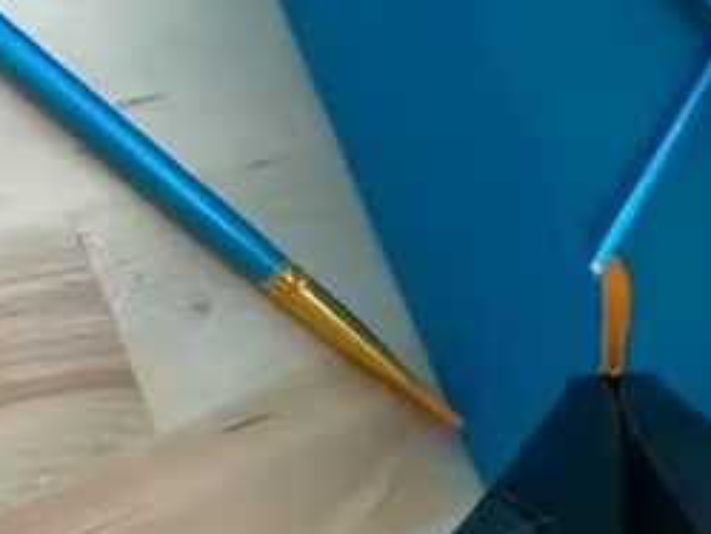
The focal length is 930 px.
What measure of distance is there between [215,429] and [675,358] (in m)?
0.13

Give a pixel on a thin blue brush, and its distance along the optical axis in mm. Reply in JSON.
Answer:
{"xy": [663, 149], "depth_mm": 247}

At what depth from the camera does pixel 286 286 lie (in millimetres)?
189

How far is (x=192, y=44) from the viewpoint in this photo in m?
0.19

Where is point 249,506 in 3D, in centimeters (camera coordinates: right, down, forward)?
(-2.0, 4.6, 18.7)

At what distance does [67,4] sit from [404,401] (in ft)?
0.34

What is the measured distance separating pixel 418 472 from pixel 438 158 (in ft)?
0.24

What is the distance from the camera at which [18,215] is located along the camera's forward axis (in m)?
0.17

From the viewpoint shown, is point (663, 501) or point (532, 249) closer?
point (663, 501)

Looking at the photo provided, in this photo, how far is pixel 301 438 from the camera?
7.58 inches

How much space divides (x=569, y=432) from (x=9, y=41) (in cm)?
12.5

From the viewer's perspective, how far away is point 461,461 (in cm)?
21.0

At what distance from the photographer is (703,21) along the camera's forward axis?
265 millimetres

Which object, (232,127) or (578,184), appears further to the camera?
(578,184)

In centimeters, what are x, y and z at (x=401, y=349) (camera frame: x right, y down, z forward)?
(1.1, 1.8, 20.5)

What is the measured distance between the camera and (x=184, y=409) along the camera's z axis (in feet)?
0.60

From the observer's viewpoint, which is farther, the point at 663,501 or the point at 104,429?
the point at 104,429

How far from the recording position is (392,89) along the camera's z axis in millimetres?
177
